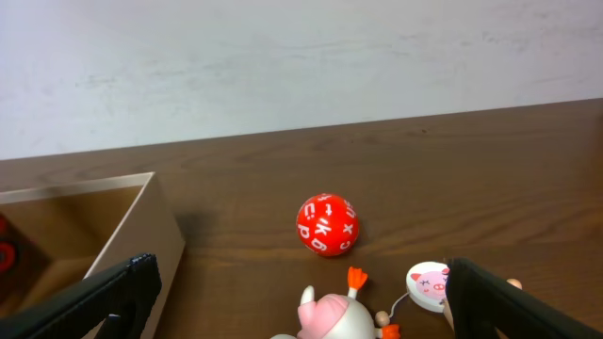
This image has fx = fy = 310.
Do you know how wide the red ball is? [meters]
0.058m.
